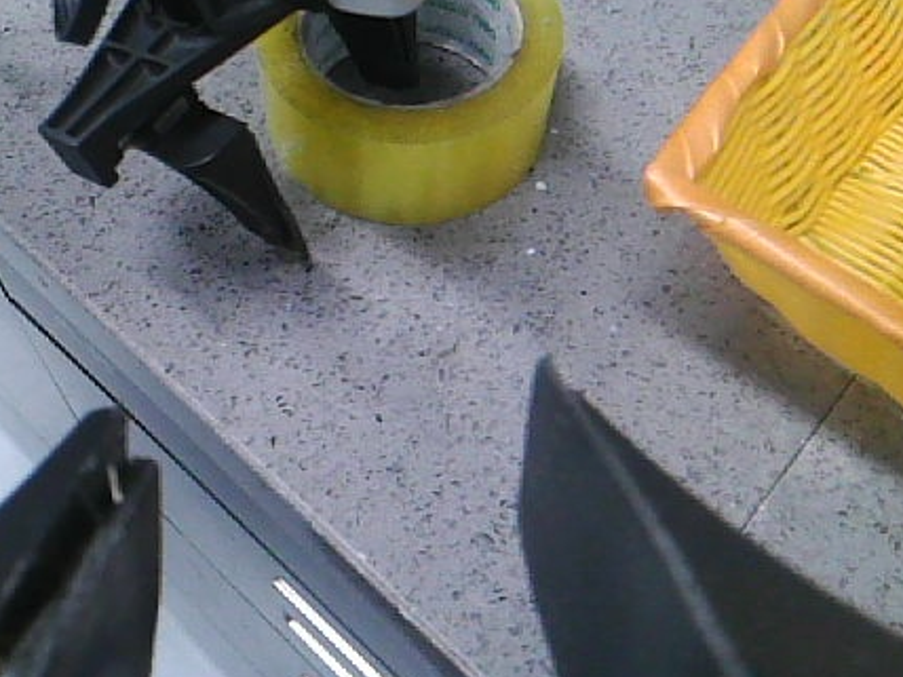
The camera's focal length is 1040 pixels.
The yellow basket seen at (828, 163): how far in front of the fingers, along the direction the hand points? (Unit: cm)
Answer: 23.9 cm
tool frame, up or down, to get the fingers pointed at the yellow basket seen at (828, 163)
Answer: down
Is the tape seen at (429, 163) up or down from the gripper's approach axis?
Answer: down
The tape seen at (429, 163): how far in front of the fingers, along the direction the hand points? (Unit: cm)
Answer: 23.4 cm
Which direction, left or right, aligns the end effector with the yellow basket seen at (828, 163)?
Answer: right
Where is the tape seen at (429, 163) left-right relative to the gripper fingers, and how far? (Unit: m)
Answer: right: 0.035 m
